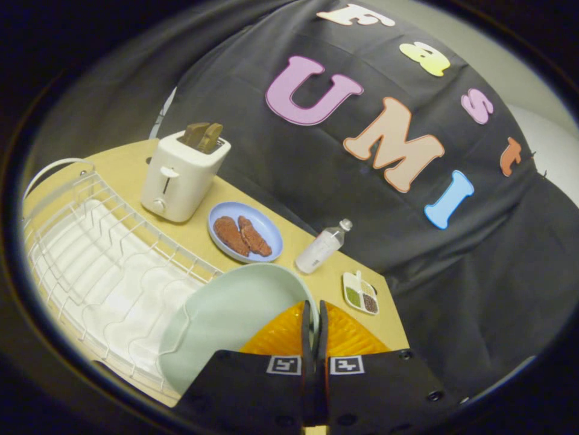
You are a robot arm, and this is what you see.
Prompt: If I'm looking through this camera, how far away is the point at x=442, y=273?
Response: approx. 81 centimeters

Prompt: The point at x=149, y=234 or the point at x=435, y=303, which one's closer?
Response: the point at x=149, y=234

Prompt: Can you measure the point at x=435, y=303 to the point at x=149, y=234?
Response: approx. 125 centimeters

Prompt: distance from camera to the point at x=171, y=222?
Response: approx. 40 centimeters

